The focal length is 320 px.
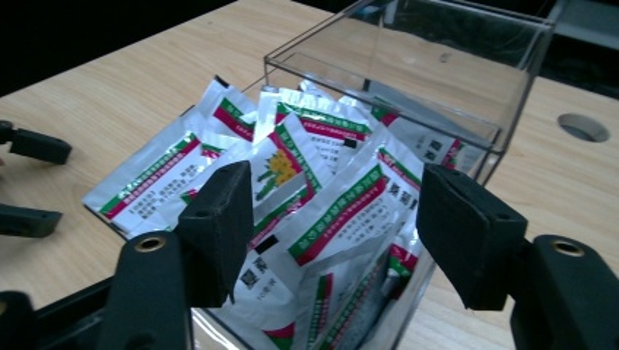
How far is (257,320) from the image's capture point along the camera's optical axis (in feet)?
0.463

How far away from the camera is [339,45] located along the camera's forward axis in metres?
0.286

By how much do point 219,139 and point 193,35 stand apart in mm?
375

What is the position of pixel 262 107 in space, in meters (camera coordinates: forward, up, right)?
(0.176, 0.037, -0.026)

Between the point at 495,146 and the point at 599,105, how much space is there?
0.335 m

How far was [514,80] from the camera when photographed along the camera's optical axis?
296 mm

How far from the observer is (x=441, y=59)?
32.5 cm

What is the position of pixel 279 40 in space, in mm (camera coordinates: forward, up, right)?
(471, 200, -44)

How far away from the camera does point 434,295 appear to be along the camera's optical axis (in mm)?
219

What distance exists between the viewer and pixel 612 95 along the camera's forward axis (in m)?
1.518

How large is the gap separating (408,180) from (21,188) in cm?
32.0

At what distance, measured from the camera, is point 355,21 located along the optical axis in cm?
29.3

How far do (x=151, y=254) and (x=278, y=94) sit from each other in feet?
0.437

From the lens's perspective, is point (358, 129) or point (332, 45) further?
point (332, 45)

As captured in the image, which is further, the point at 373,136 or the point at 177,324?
the point at 373,136

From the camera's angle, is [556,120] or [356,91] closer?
[356,91]

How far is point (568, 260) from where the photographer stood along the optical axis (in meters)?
0.061

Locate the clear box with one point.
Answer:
(467, 110)
